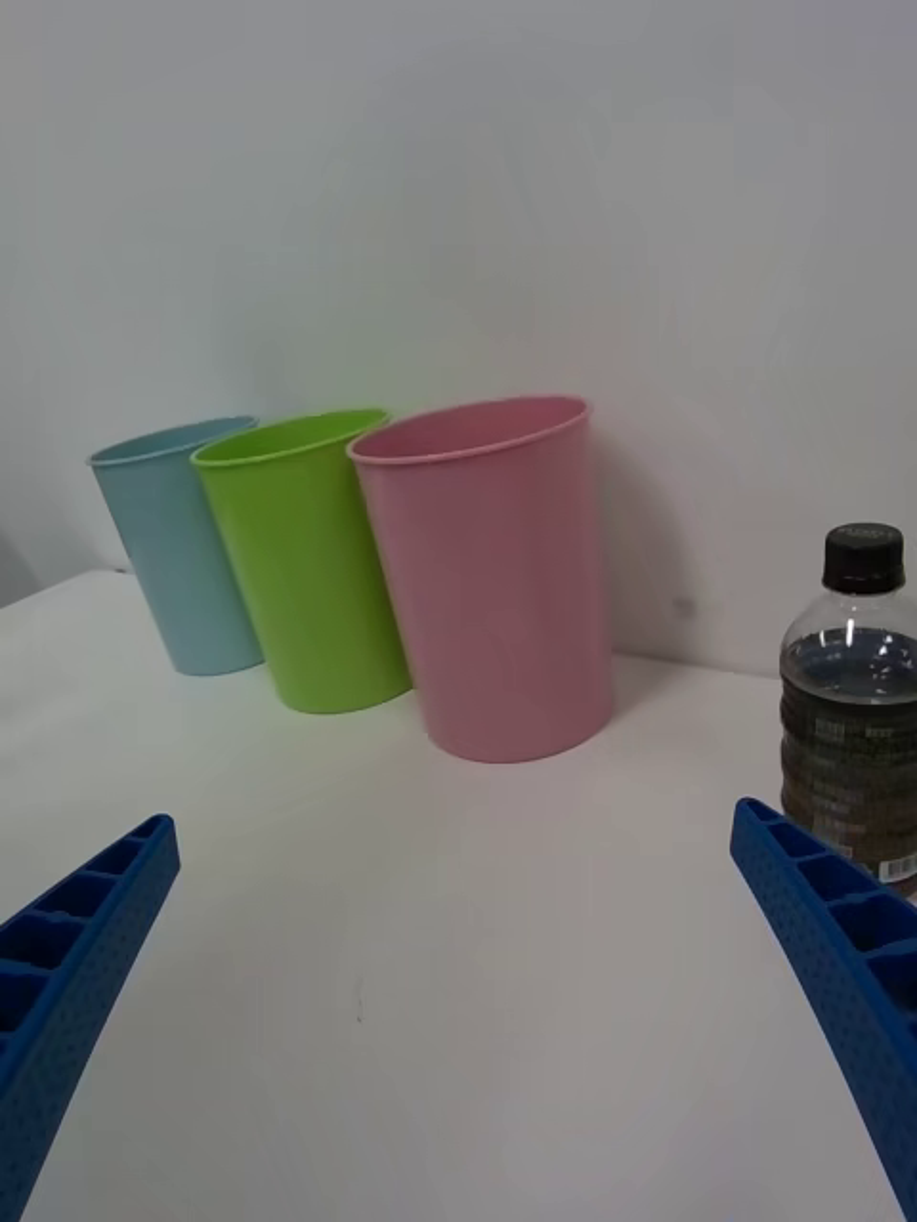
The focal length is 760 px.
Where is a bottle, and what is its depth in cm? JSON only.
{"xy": [849, 711], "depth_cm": 32.0}
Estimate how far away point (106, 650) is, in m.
0.86
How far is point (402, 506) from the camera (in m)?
0.45
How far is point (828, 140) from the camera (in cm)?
40.6
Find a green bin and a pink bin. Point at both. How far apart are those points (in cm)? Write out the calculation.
Green bin: pixel (295, 527), depth ≈ 55.0 cm
Pink bin: pixel (488, 548), depth ≈ 44.8 cm
Difference in the image plane ≈ 13.8 cm
Depth difference = 55.0 - 44.8 = 10.2 cm
Straight-line distance = sqrt(difference in the image plane^2 + depth difference^2) = sqrt(13.8^2 + 10.2^2) = 17.2 cm
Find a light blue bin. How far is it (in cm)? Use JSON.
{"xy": [161, 510], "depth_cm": 66.8}
